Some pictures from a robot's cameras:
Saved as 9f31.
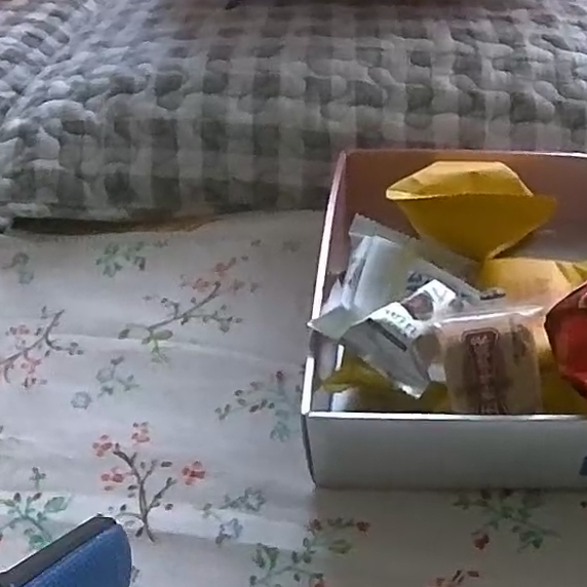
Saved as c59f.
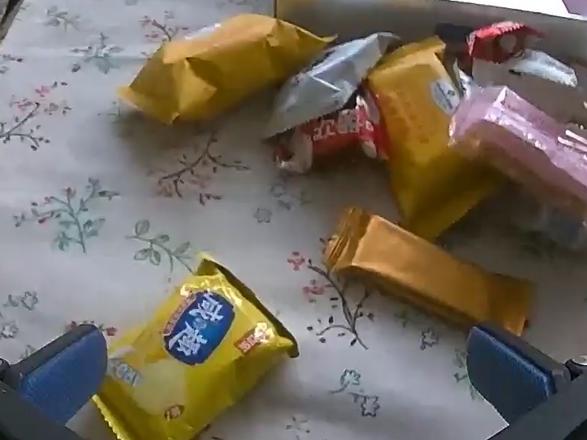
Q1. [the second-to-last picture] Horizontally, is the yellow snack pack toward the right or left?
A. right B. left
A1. A. right

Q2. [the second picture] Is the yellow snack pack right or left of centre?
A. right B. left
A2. B. left

